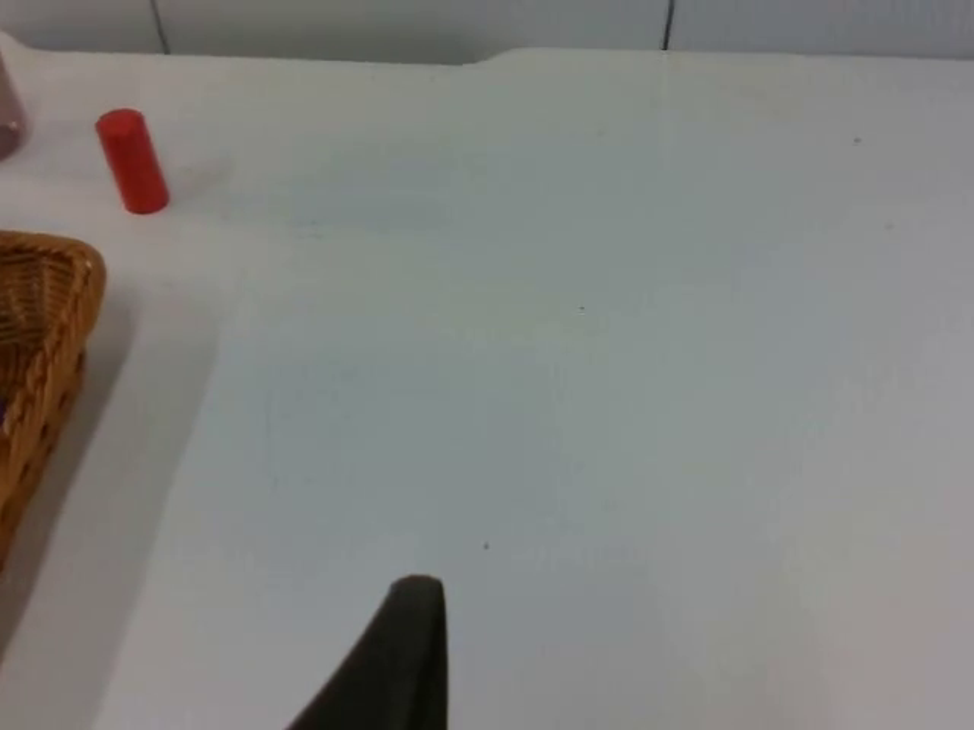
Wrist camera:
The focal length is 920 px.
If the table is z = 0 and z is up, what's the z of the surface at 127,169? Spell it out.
three centimetres
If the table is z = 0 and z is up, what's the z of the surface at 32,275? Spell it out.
five centimetres
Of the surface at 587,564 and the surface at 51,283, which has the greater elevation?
the surface at 51,283
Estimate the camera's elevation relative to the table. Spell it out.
thirty-eight centimetres
